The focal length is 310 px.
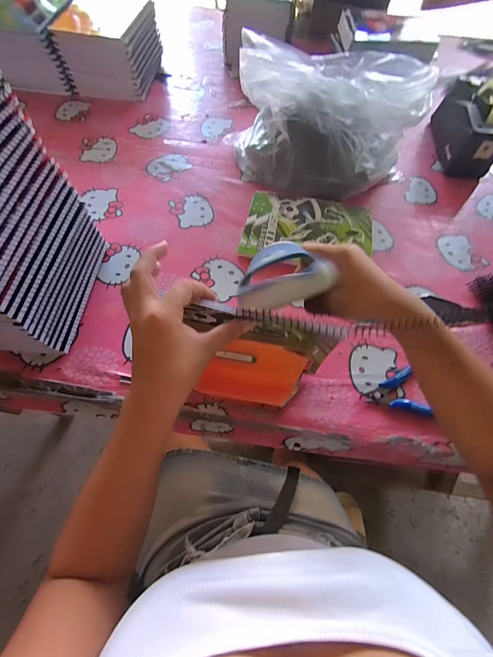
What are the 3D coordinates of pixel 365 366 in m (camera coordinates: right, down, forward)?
(0.165, 0.053, 0.434)

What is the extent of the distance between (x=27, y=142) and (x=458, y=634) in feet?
1.78

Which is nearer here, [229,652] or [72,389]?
[229,652]

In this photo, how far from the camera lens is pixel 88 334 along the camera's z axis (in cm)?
44.3

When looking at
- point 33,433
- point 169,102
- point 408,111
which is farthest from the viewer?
point 33,433

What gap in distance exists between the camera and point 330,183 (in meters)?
0.56

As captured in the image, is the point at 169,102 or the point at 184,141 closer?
the point at 184,141

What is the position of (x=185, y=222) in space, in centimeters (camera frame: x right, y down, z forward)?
(-10.7, -18.8, 55.1)

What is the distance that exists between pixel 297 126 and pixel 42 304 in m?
0.48

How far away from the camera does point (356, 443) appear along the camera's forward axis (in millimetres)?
391

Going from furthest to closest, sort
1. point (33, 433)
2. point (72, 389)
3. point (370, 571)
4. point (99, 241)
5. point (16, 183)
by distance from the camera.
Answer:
point (33, 433)
point (99, 241)
point (72, 389)
point (16, 183)
point (370, 571)

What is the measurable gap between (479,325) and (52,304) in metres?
0.60

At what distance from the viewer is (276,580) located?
8.22 inches

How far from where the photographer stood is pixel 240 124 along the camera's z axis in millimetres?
683

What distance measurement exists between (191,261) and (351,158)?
0.32 m

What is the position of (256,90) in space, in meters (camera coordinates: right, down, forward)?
(0.016, -0.405, 0.531)

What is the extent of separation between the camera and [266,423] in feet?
1.29

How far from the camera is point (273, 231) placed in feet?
1.72

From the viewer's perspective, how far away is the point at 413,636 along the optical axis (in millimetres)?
171

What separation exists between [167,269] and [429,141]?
653 mm

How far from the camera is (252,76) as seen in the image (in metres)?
0.52

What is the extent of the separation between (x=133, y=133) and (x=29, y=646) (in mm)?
778
